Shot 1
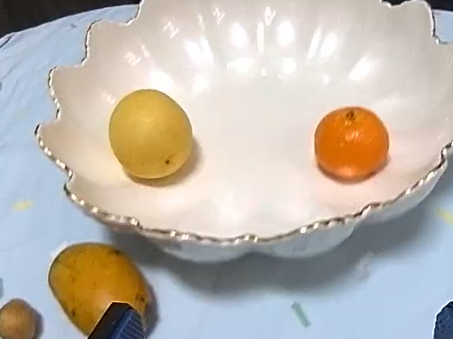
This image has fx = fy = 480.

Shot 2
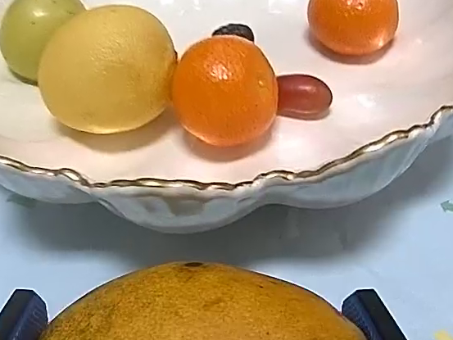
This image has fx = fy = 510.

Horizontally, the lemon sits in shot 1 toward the left.
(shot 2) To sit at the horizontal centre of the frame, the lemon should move right.
